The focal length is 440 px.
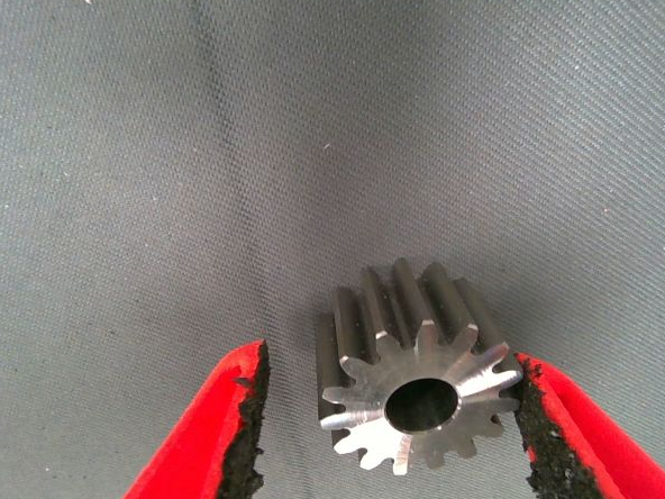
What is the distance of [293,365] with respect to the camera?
112 mm

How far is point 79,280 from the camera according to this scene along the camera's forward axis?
0.097 metres

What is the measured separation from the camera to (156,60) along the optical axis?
3.10 inches

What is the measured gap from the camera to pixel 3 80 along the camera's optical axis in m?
0.079

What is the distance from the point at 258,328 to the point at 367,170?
4.6 cm

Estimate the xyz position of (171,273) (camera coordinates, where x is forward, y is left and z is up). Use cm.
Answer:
(9.8, 3.5, -0.5)

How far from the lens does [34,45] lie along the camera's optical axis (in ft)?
0.252

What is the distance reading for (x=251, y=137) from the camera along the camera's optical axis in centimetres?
8.6

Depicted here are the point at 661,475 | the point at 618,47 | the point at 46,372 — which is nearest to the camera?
the point at 661,475

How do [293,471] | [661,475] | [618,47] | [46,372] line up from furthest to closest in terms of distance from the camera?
[293,471] → [46,372] → [618,47] → [661,475]

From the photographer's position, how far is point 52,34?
3.00 inches

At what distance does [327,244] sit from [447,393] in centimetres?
4.0

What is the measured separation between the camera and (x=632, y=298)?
0.110 metres

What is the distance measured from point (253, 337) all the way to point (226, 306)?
0.036 ft

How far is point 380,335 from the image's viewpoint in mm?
75

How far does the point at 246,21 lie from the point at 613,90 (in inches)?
2.85

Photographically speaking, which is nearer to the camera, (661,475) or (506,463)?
(661,475)

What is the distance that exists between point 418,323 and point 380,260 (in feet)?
0.084

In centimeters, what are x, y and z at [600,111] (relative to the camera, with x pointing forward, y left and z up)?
(8.8, -5.5, 2.8)

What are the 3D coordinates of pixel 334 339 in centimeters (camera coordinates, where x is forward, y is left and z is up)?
(9.3, 0.0, -1.9)

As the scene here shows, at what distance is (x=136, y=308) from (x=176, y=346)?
1.4 centimetres

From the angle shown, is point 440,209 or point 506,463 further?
point 506,463

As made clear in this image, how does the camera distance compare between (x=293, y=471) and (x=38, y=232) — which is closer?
(x=38, y=232)
